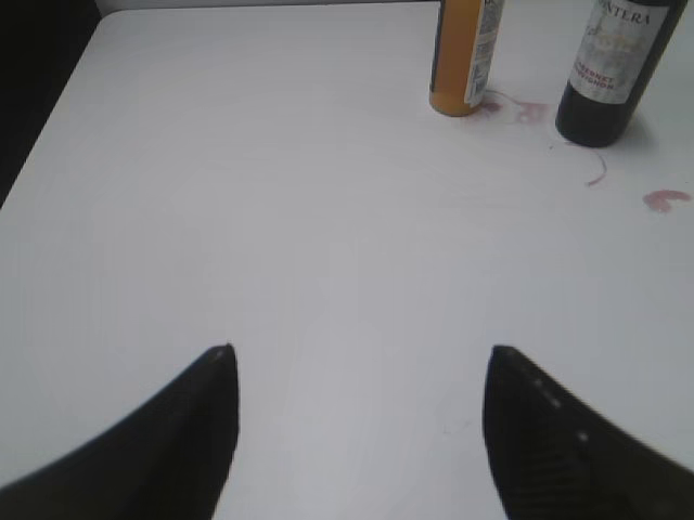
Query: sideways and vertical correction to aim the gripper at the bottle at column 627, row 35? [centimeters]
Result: Right by 19.4 centimetres, then up by 7.8 centimetres.
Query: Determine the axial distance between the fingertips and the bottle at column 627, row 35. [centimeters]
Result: About 31.3 centimetres.
